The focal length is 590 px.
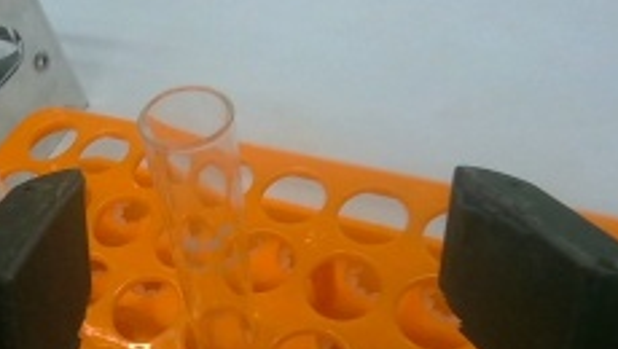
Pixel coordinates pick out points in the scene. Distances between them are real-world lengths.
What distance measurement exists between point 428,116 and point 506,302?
16.9 centimetres

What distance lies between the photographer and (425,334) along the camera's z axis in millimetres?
135

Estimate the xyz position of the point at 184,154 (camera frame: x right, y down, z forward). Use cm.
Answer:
(-2.0, -0.3, 9.0)

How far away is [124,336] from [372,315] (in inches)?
2.38

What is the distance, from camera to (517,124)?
0.786ft

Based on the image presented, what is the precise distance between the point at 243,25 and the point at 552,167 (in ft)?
0.548

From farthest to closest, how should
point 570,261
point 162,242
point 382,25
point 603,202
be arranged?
point 382,25
point 603,202
point 162,242
point 570,261

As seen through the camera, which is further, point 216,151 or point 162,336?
point 162,336

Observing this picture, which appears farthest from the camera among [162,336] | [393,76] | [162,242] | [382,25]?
[382,25]

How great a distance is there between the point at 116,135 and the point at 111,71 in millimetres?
123

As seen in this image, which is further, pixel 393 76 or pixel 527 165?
pixel 393 76

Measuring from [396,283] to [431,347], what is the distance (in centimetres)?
1.7

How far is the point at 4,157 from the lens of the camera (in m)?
0.189

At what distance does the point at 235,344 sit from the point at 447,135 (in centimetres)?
14.0

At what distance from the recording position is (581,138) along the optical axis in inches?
9.12

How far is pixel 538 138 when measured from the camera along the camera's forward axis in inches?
9.21

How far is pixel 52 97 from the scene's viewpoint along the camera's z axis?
0.255 meters

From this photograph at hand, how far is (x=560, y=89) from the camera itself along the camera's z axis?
9.85 inches

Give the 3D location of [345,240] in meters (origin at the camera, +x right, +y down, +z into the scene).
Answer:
(0.009, 0.017, 0.152)

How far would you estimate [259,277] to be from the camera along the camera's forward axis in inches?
5.83

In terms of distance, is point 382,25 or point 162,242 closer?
point 162,242

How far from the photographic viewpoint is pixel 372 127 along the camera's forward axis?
0.815ft

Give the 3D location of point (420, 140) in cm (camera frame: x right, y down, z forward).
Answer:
(4.3, -1.3, 24.0)
